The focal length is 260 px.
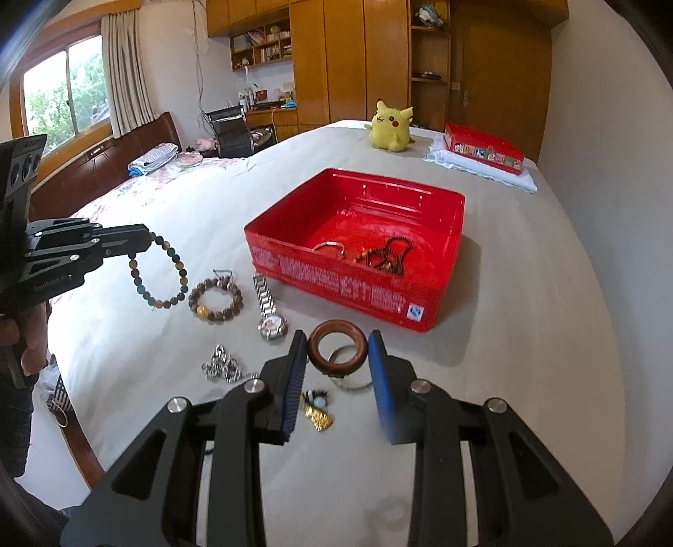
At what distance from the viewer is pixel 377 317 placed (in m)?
0.282

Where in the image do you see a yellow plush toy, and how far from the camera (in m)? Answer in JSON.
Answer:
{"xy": [390, 126], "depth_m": 0.662}

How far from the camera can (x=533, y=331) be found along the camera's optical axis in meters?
0.251

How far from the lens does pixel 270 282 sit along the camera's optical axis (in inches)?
13.18

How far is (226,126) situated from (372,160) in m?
2.181

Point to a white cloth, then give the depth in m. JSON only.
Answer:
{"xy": [479, 169], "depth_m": 0.607}

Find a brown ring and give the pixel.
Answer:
(337, 347)

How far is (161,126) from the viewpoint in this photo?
1.874 metres

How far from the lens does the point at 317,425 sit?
0.198m

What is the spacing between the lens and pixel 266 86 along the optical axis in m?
2.634

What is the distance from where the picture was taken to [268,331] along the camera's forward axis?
0.268 metres

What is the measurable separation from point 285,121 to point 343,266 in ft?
8.749

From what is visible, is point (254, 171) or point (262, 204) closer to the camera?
point (262, 204)

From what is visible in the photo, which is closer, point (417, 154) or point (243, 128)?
point (417, 154)

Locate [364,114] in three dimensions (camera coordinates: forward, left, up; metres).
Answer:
(1.975, -0.236, 1.443)

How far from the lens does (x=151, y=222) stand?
1.615ft

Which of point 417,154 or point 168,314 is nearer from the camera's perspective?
point 168,314

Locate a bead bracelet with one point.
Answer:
(157, 273)

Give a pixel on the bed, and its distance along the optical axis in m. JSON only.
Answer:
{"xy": [525, 336], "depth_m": 0.247}

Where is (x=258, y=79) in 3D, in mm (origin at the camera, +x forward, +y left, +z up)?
(2558, 1055, 2595)

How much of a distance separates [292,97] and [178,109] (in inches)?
54.82

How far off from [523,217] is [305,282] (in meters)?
0.490

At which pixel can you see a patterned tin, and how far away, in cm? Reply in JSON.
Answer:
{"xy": [483, 147], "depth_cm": 61.0}
